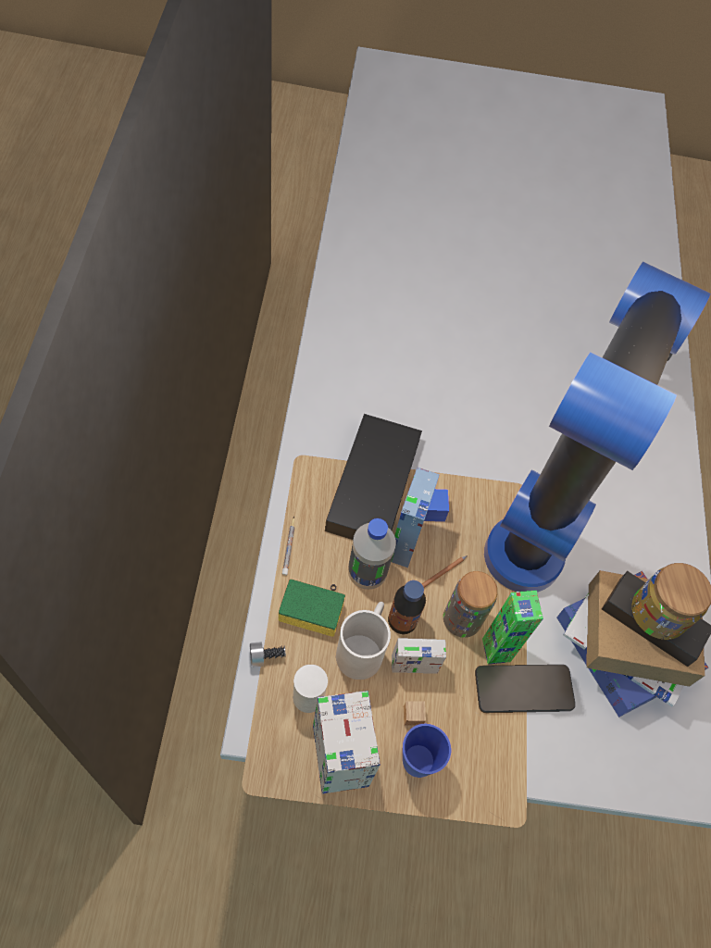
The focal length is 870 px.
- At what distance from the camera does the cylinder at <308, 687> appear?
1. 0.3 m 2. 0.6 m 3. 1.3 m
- 3
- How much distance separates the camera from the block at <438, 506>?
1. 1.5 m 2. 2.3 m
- 1
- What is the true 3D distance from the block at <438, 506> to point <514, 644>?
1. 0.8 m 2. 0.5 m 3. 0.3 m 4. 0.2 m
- 3
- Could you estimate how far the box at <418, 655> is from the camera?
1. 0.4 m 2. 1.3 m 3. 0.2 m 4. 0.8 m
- 2
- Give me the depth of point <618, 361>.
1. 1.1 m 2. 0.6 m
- 1
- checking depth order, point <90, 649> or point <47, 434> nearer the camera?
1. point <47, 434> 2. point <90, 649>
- 1
